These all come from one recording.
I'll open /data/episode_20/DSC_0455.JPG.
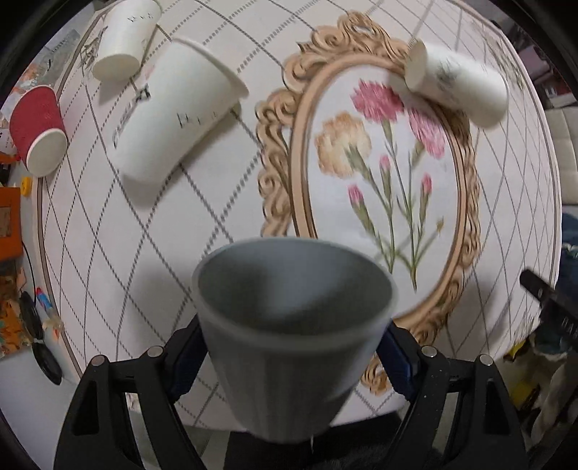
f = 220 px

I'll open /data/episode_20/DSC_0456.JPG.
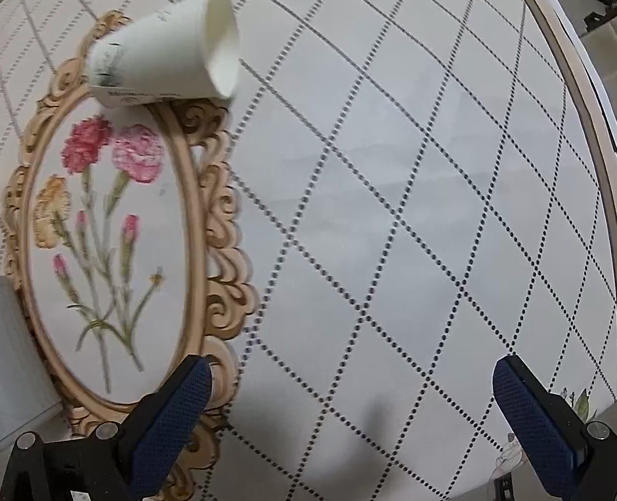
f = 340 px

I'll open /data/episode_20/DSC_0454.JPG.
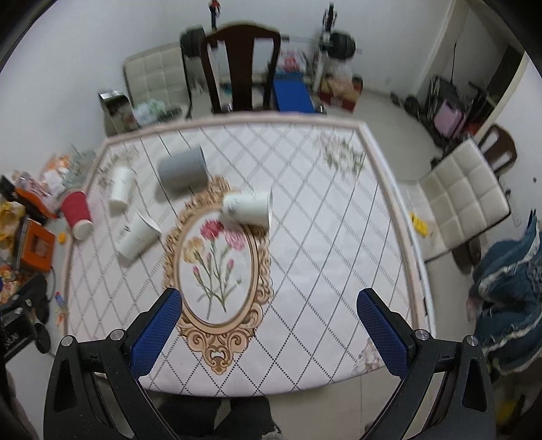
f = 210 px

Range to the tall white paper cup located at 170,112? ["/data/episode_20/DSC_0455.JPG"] It's about 9.2 centimetres away.
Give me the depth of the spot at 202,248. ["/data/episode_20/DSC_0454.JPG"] Close to 38.4 centimetres.
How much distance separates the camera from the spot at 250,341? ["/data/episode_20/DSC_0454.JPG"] Around 32.2 centimetres.
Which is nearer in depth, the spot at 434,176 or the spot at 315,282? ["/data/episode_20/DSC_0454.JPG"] Looks like the spot at 315,282.
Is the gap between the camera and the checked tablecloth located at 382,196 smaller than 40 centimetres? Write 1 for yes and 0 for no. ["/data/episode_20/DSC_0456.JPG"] 1
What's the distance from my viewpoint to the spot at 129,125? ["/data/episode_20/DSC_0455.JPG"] Roughly 8.8 centimetres.
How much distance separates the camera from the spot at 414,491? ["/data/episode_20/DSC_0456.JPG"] It's about 18.6 centimetres away.
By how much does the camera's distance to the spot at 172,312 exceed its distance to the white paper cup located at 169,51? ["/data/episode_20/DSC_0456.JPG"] It's 4.8 centimetres farther away.
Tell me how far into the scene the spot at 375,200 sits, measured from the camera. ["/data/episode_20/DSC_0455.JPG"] Around 15.4 centimetres.
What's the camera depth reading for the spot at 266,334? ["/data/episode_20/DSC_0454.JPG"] I'd estimate 32.9 centimetres.
